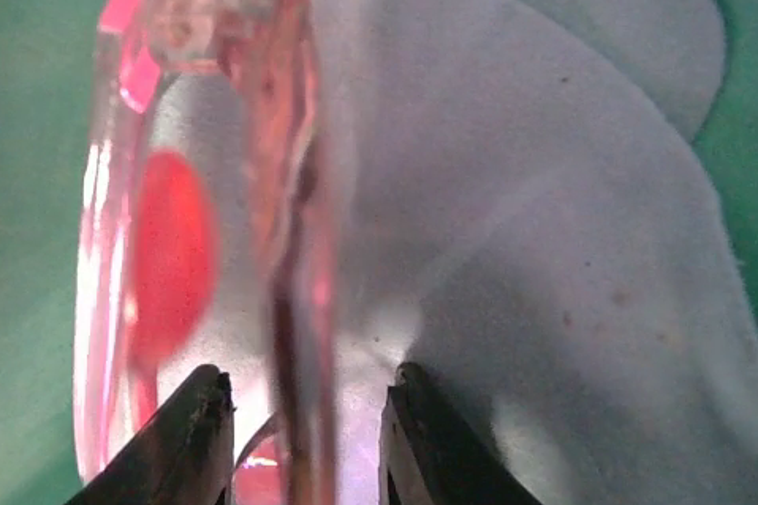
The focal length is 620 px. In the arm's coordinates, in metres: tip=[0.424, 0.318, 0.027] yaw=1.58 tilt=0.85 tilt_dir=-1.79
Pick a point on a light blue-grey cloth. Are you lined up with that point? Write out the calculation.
Light blue-grey cloth: at (538, 241)
Where the gripper would land if it went straight down: (310, 384)
Gap right in the picture ~ 0.029 m
Gap up in the picture ~ 0.030 m
Picture right, in the arm's axes = (cos(yaw), sin(yaw)) = (cos(1.58), sin(1.58)) = (-0.009, 1.000)
Picture up, in the arm's axes = (-sin(yaw), cos(yaw)) = (-1.000, -0.009)
Move = gap right * picture right + gap up * picture up = 0.029 * (-0.009, 1.000) + 0.030 * (-1.000, -0.009) = (-0.030, 0.029) m
Goal = tip + move = (0.424, 0.318) + (-0.030, 0.029) = (0.394, 0.347) m
Distance to move = sqrt((-0.030)**2 + 0.029**2) = 0.042 m
Lined up (within 0.02 m)? 0.042 >= 0.02, so no
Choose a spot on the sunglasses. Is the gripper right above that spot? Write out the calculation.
Sunglasses: at (287, 162)
Where the gripper would land if it went straight down: (310, 384)
Gap right in the picture ~ -0.004 m
Gap up in the picture ~ 0.035 m
Picture right, in the arm's axes = (cos(yaw), sin(yaw)) = (cos(1.58), sin(1.58)) = (-0.009, 1.000)
Picture up, in the arm's axes = (-sin(yaw), cos(yaw)) = (-1.000, -0.009)
Move = gap right * picture right + gap up * picture up = -0.004 * (-0.009, 1.000) + 0.035 * (-1.000, -0.009) = (-0.035, -0.004) m
Goal = tip + move = (0.424, 0.318) + (-0.035, -0.004) = (0.389, 0.314) m
Distance to move = sqrt((-0.035)**2 + (-0.004)**2) = 0.035 m
Lined up (within 0.02 m)? 0.035 >= 0.02, so no
